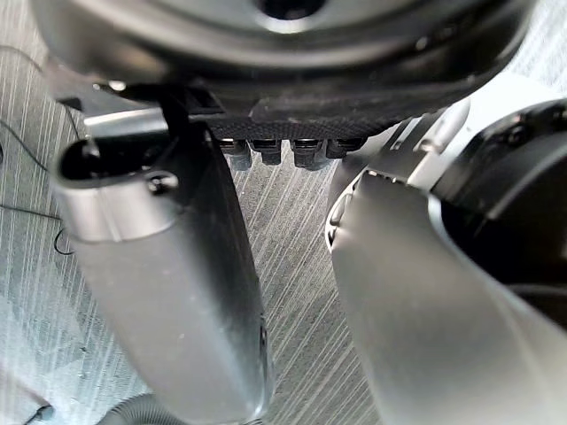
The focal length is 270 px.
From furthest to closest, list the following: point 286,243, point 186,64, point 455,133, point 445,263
1. point 286,243
2. point 455,133
3. point 445,263
4. point 186,64

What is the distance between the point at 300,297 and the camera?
76.8 centimetres

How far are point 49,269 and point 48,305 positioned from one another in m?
0.15

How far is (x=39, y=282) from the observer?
0.87 meters

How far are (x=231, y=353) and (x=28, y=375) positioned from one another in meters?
1.50

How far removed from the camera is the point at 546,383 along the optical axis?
0.165 feet

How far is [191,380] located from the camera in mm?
66

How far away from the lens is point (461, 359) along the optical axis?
0.218 feet

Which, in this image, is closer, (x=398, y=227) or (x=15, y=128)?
(x=398, y=227)

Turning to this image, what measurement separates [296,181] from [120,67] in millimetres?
634

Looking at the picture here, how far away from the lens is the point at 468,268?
7.2cm

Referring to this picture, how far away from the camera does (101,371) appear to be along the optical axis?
0.93m

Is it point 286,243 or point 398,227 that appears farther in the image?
point 286,243

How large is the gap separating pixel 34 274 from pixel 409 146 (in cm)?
117.0

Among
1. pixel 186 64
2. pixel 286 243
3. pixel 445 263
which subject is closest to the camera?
pixel 186 64

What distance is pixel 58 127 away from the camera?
2.294 feet

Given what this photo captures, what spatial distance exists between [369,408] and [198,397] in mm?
993

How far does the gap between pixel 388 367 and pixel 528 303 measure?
4.3 centimetres

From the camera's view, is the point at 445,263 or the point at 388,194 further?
the point at 388,194

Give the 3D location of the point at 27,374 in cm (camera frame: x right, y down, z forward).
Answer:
(-101.6, 61.5, 102.3)

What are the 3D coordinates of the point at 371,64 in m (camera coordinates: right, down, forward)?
(0.014, -0.026, 0.045)

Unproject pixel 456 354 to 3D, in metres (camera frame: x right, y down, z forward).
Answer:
(0.043, 0.035, 0.068)

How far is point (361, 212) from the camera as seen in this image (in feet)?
0.43
